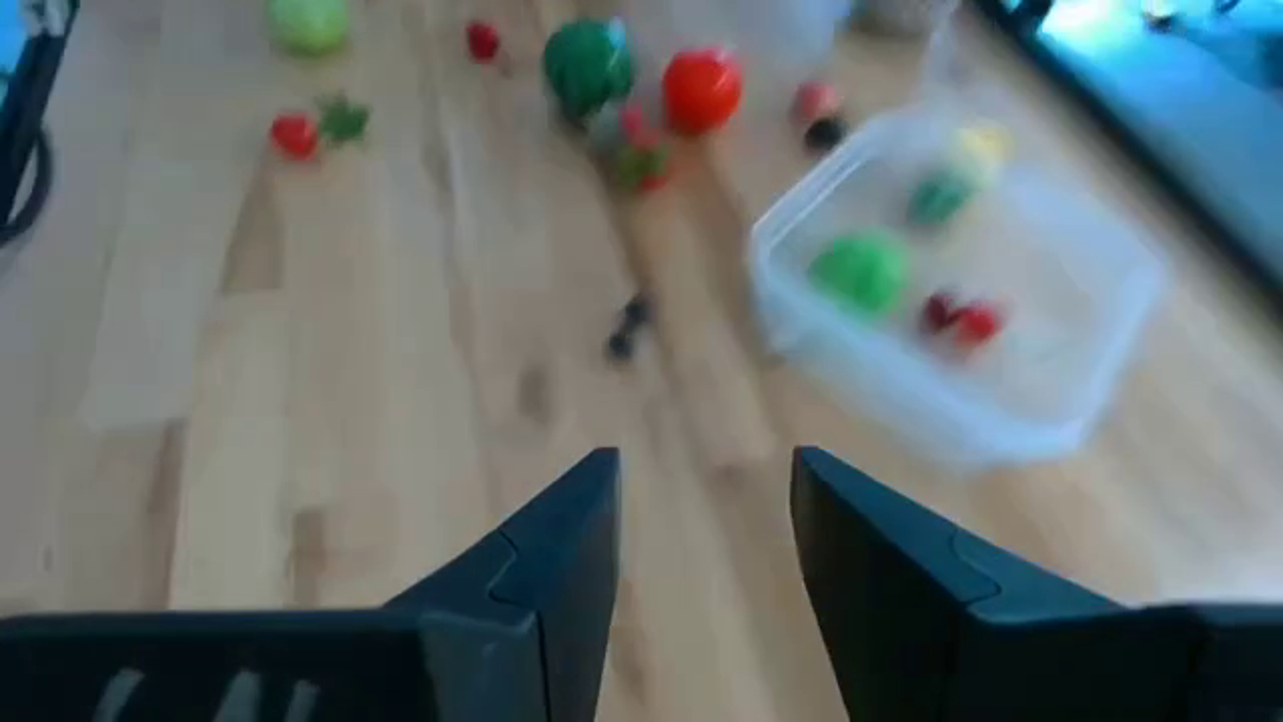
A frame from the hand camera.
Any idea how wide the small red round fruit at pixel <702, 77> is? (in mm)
52
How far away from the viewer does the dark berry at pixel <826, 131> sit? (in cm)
45.4
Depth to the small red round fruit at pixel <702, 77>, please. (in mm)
424
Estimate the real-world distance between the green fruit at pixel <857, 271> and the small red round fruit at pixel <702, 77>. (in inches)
7.2
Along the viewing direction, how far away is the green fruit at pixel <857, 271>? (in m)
0.334
